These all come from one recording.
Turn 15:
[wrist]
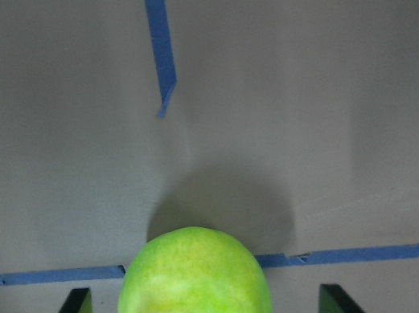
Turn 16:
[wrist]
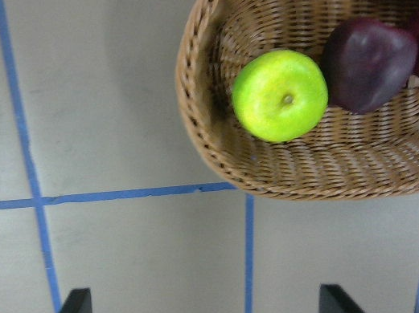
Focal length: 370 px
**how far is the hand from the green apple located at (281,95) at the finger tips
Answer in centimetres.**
20.9cm.

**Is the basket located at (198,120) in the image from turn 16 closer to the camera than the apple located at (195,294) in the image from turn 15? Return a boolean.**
False

